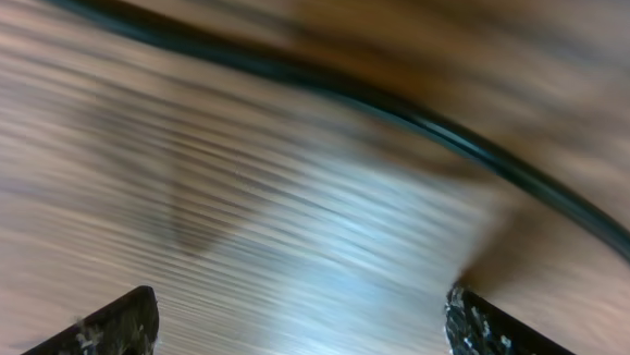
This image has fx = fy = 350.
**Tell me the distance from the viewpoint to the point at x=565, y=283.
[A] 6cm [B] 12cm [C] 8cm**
C

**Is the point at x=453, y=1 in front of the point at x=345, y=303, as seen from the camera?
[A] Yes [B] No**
A

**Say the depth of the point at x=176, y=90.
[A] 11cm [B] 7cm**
B

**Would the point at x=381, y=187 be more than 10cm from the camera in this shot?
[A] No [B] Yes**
A

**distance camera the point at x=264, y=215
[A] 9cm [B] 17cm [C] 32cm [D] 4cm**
A

